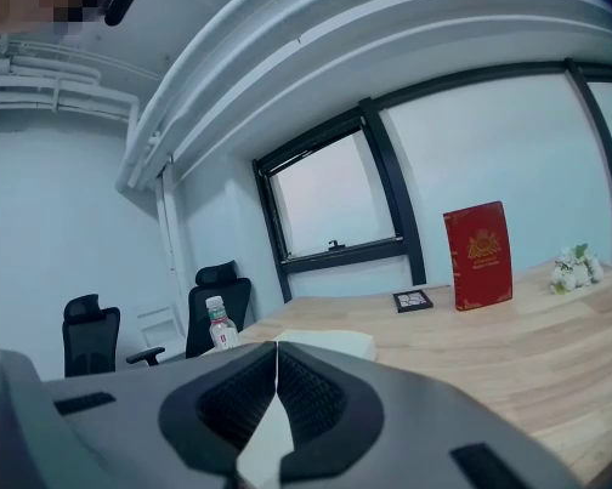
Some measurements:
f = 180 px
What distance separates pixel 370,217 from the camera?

1112 millimeters

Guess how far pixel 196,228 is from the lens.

1391 millimeters

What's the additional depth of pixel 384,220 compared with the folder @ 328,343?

716 millimeters

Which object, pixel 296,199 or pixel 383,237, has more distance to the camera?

pixel 296,199

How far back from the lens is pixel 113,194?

1117 millimeters

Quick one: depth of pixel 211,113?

997 millimeters

